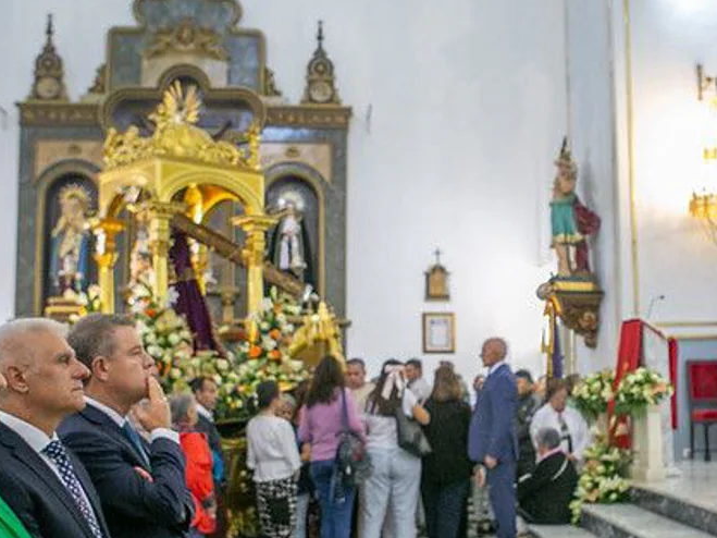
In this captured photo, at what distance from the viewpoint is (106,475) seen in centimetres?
265

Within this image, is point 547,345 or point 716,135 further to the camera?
point 547,345

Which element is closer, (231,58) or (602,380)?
(602,380)

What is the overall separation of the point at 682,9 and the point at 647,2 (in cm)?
41

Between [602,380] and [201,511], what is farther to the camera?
[602,380]

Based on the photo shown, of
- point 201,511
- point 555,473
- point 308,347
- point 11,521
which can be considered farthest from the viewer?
point 308,347

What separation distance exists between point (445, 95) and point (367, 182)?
1842 millimetres

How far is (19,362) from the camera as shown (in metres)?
2.29

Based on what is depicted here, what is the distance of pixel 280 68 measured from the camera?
1455 centimetres

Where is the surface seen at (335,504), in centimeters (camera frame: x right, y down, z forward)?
(-17, 181, 717)

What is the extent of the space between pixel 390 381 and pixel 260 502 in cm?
150

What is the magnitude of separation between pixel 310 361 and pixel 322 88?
19.7 ft

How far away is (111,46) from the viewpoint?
14345mm

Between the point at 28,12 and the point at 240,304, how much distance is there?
17.5 ft

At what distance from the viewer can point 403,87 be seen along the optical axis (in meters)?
14.5

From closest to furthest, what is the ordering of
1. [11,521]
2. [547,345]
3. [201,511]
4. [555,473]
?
[11,521] < [201,511] < [555,473] < [547,345]

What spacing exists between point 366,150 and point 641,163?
5.13 metres

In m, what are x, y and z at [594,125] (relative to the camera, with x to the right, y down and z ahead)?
(2.90, -1.76, 11.34)

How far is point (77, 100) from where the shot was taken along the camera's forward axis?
14087 mm

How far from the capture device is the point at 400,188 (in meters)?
14.3

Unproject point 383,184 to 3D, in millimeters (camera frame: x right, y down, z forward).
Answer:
(397, -1270, 14278)

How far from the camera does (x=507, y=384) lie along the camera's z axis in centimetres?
714

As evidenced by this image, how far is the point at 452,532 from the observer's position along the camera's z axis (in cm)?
780
